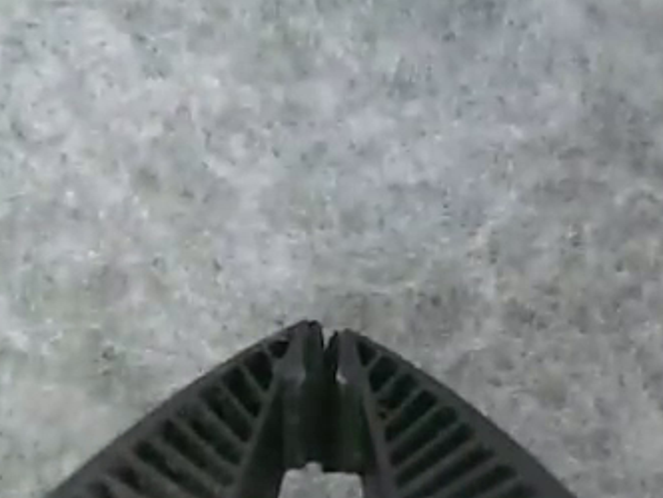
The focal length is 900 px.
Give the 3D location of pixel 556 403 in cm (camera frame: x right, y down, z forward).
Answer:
(3.5, 2.4, 14.1)

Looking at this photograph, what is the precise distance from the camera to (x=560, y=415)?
0.142m

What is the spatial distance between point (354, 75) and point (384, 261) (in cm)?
2.9

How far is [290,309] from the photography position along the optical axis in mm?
138

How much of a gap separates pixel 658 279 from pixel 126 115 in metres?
0.087

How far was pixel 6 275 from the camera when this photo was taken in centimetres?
13.4

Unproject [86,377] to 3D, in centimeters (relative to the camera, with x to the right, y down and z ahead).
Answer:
(-3.6, 1.8, 13.5)

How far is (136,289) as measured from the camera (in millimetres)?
136

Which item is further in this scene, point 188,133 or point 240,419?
point 188,133

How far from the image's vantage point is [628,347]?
0.143 m

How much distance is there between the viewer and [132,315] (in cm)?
13.6

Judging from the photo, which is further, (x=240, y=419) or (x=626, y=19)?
(x=626, y=19)

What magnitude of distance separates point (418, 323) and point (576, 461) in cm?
3.3

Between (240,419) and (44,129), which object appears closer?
(240,419)

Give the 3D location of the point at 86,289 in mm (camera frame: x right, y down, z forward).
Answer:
(-36, 6, 135)

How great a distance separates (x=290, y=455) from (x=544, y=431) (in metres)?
0.045

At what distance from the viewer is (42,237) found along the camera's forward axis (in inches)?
5.29

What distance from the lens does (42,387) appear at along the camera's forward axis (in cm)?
13.4

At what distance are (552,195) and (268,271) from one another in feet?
0.151

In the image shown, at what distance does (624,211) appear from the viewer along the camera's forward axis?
0.144 m

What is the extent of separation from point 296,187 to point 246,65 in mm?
20
